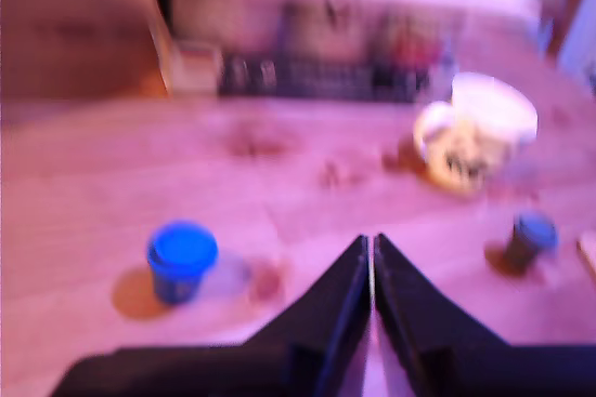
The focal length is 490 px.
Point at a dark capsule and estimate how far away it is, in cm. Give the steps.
Pixel: (531, 239)
Edge pixels: (525, 267), (541, 214)
Span in the image = sqrt((541 - 525)^2 + (267 - 214)^2) = 55 px
True span: about 4.5 cm
Depth = focal length * true span / span in the image = 490 * 4.5 / 55 = 40.1 cm
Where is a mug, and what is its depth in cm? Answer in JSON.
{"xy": [476, 135], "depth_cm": 42.9}
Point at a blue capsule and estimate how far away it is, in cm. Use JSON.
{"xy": [181, 259], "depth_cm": 26.5}
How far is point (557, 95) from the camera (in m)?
0.749
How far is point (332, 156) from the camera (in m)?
0.447
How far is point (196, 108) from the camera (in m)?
0.437
